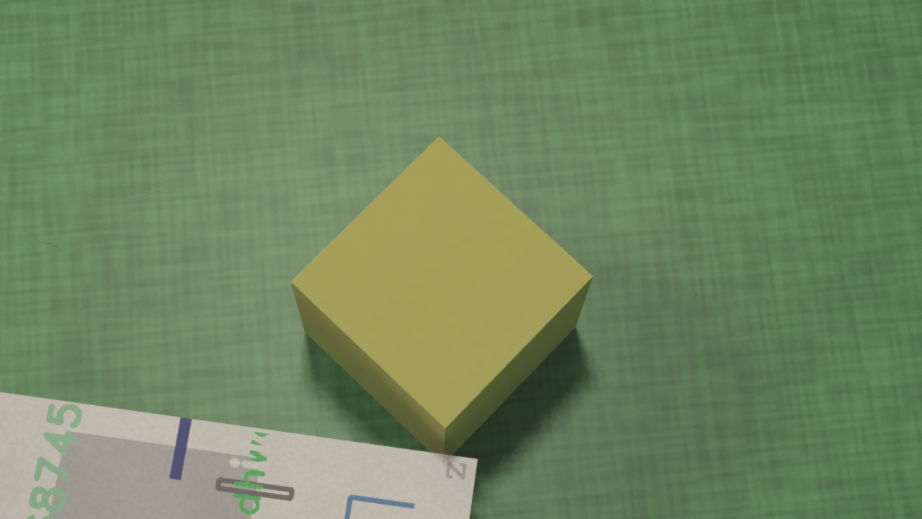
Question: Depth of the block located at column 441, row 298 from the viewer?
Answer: ~35.5 cm

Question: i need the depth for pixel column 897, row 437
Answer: ~39.2 cm

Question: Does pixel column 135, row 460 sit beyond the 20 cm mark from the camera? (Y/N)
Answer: Y

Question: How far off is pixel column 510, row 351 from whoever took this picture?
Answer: ~35.2 cm

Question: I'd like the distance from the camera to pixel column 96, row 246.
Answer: ~40.1 cm

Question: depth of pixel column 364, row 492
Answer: ~35.9 cm

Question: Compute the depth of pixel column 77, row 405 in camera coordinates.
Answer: ~36.3 cm

